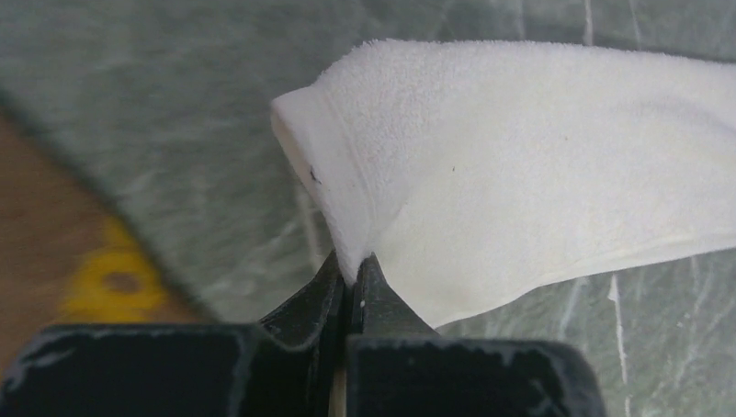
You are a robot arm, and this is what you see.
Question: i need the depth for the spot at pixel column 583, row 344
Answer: 0.307 m

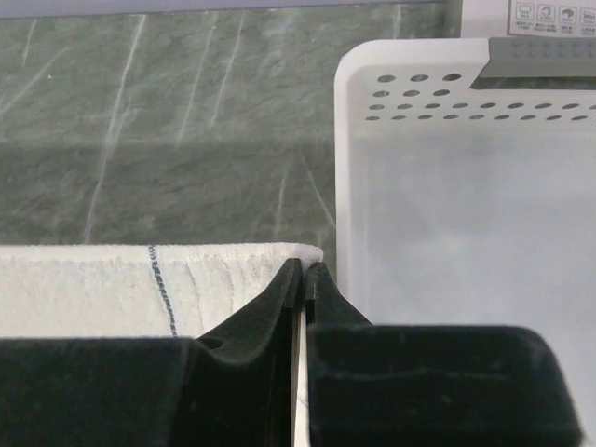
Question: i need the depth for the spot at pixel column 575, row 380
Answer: 0.228 m

